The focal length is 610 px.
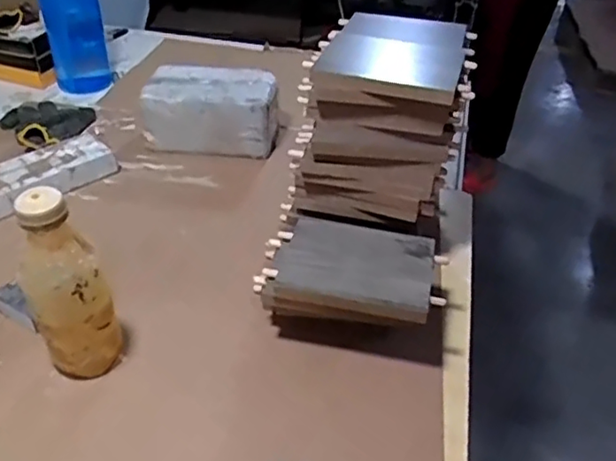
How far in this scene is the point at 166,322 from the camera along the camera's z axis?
2.212 feet

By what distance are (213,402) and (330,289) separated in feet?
0.535

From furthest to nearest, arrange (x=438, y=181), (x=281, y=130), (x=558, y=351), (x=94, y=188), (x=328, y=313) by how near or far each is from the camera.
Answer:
(x=558, y=351) > (x=281, y=130) > (x=94, y=188) > (x=438, y=181) > (x=328, y=313)

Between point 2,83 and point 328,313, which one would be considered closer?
point 328,313

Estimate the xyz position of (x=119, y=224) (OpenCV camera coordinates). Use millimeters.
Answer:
(-260, -9, 838)

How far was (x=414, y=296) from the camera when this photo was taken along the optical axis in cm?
60.5

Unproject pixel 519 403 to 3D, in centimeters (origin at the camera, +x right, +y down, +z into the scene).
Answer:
(57.8, 47.3, 165.8)

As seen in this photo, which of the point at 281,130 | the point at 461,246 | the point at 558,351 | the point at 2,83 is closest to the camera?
the point at 461,246

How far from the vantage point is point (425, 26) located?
0.847 metres

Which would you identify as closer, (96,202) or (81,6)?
(96,202)

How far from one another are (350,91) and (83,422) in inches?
16.92

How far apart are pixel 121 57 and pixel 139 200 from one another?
62.1 cm

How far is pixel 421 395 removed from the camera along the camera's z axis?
629 mm

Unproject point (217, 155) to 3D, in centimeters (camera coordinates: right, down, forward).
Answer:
(-14.8, -12.3, 99.2)

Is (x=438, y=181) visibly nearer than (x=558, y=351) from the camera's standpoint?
Yes

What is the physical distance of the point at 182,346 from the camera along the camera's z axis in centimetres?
65.9

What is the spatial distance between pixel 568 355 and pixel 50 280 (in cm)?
156.6

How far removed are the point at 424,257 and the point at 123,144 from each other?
0.579m

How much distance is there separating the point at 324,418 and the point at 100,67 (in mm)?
926

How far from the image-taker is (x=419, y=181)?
27.84 inches

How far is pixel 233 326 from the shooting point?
0.676 meters

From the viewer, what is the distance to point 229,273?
2.362 feet

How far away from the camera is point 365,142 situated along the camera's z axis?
2.249 feet
